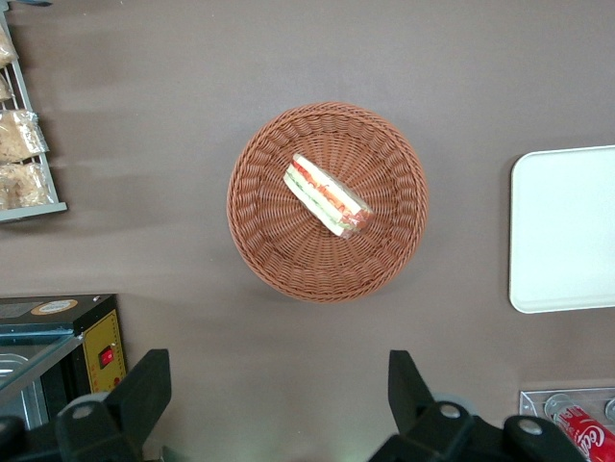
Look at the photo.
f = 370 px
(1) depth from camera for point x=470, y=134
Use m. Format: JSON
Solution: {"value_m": 0.577}
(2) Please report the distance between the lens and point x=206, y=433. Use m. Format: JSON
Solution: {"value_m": 0.683}
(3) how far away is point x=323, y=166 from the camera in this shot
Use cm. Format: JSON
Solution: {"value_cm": 56.6}
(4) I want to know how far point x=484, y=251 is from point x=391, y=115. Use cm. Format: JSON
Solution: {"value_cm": 26.9}
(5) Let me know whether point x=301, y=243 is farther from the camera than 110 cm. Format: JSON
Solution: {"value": false}
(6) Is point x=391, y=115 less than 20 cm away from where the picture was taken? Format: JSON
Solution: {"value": false}
